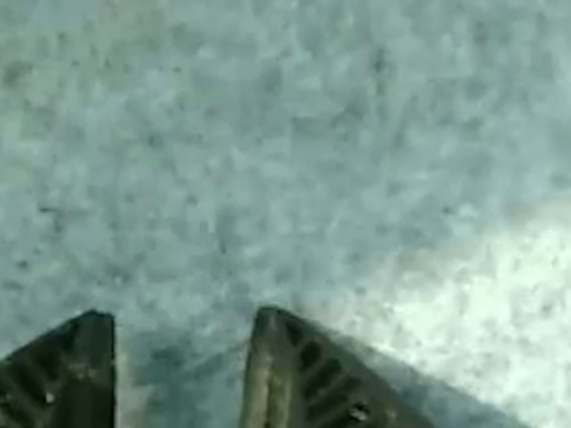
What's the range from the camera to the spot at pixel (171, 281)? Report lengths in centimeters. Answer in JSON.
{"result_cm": 12.3}
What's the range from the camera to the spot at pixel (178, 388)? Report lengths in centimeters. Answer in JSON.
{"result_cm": 12.5}
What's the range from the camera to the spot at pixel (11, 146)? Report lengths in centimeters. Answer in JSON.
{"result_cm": 12.3}
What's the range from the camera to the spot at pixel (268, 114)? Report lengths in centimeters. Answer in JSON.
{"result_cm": 12.0}
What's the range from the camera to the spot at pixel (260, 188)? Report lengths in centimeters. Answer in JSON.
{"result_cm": 12.1}
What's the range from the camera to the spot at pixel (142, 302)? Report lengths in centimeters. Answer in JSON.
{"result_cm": 12.4}
